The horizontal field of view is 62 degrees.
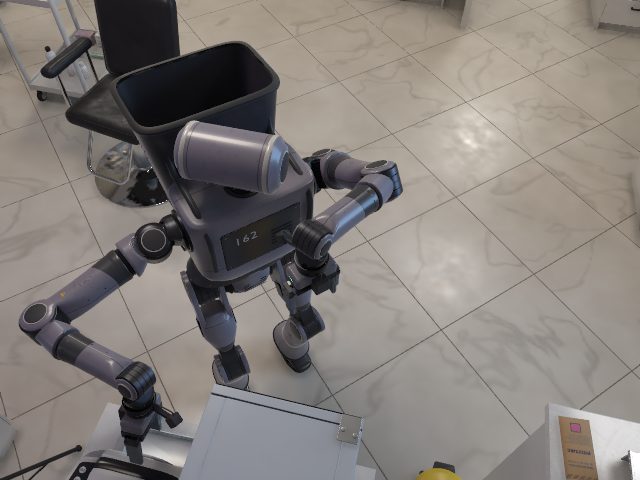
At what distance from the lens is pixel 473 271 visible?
268.9cm

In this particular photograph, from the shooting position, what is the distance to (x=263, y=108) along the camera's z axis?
1.344 meters

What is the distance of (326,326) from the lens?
2488 millimetres

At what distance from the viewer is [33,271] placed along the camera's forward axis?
8.658 ft

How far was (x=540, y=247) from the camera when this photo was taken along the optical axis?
2788 mm

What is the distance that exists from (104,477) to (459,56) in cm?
349.5

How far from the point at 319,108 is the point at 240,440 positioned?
269.6 centimetres

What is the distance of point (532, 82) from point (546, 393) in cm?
221.9

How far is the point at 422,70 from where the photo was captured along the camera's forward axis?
368.2 cm

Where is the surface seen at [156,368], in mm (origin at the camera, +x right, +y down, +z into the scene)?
(-717, 564, 2349)

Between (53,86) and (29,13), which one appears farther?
(29,13)

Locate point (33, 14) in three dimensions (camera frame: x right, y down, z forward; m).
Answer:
(-2.144, -1.688, 4.006)

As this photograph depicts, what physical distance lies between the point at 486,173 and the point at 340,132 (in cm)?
90.2

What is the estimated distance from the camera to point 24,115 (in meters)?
3.327

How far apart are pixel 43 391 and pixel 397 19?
341.5cm

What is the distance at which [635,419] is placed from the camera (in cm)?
225.4

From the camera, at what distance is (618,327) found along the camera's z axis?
251.4 centimetres

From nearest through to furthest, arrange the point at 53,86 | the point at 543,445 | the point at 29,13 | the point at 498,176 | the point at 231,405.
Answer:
the point at 231,405 → the point at 543,445 → the point at 498,176 → the point at 53,86 → the point at 29,13

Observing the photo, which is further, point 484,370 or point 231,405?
point 484,370

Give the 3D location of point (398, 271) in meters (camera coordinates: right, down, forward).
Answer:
(0.393, 0.158, 2.680)

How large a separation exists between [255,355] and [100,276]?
1257 mm

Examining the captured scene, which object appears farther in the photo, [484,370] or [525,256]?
[525,256]

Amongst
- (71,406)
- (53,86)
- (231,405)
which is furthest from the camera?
(53,86)
